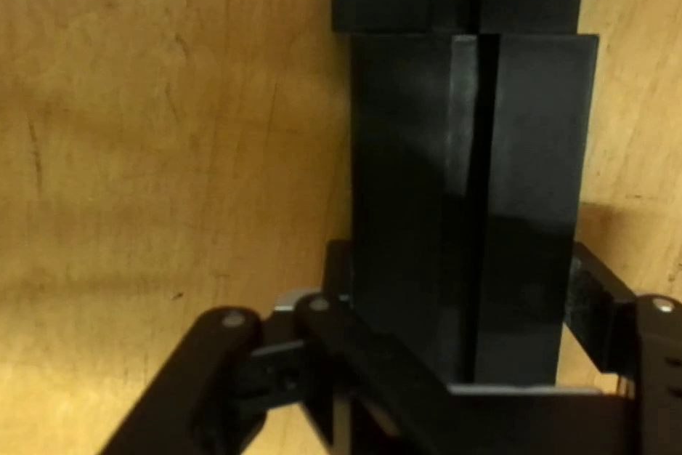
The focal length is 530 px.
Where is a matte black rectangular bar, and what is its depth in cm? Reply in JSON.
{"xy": [545, 61], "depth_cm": 13.5}
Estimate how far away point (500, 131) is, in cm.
14.0
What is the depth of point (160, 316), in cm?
17.3
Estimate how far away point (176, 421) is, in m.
0.09
